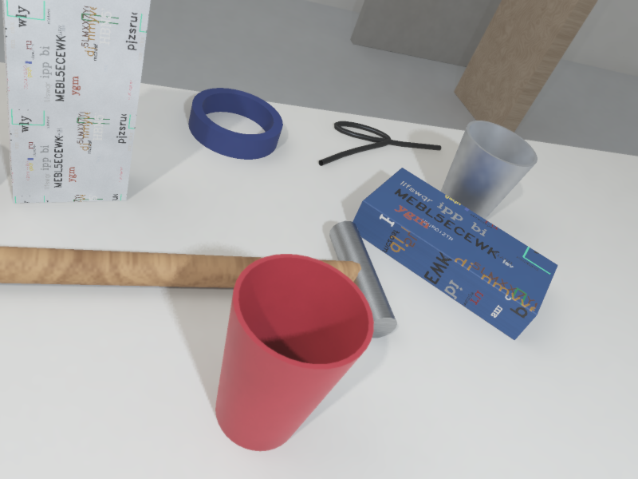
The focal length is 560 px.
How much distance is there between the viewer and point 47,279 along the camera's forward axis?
0.379 meters

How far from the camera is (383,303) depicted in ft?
1.464

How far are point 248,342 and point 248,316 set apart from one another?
6.2cm

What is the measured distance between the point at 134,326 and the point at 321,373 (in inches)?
6.67

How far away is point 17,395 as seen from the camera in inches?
13.02

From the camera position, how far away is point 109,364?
0.363m

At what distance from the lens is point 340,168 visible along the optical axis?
0.620 metres

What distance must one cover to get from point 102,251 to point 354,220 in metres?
0.235

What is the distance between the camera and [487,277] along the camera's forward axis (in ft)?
1.626

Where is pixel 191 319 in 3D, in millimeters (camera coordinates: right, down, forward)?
(-93, 58, 409)

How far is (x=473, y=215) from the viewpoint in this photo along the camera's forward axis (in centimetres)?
56.3

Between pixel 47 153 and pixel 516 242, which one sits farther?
pixel 516 242

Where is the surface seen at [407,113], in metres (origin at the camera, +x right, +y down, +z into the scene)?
(0.413, -0.588, 2.637)

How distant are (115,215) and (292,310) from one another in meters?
0.195

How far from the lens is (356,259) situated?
47.7 cm

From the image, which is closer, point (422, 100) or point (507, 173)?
point (507, 173)

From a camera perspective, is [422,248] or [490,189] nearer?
[422,248]

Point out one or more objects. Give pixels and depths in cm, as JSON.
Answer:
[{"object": "cup", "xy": [486, 172], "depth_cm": 55.7}, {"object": "hammer", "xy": [184, 269], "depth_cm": 41.1}, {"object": "box", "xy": [456, 251], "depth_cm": 50.9}]
